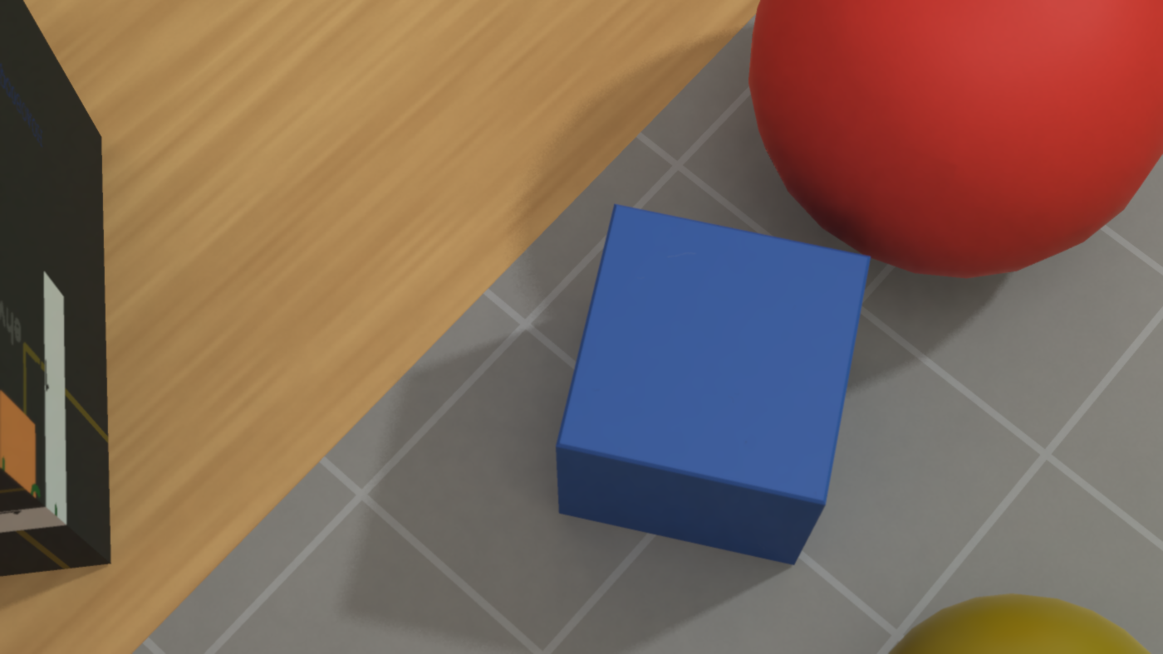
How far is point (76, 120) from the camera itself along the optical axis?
342 millimetres

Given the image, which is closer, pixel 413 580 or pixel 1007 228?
pixel 1007 228

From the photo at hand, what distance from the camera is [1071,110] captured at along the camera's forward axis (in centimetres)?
29.1

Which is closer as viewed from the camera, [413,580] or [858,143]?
[858,143]

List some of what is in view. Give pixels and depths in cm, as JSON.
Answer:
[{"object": "block", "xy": [709, 384], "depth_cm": 29.5}]

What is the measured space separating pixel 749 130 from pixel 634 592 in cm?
10.2

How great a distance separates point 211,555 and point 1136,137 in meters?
0.188

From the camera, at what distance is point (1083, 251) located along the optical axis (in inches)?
13.93

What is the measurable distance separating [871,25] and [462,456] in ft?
0.376

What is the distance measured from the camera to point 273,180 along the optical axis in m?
0.361

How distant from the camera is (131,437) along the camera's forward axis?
0.341m

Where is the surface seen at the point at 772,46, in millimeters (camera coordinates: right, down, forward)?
(35, -51, 313)

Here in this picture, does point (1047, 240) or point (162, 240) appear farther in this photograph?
point (162, 240)

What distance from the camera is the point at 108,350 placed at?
0.347m

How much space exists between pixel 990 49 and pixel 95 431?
18.0 cm

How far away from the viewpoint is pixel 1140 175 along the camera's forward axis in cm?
30.9

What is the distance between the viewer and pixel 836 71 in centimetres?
29.9

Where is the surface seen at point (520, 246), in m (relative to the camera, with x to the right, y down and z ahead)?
(-0.013, -0.017, 0.355)
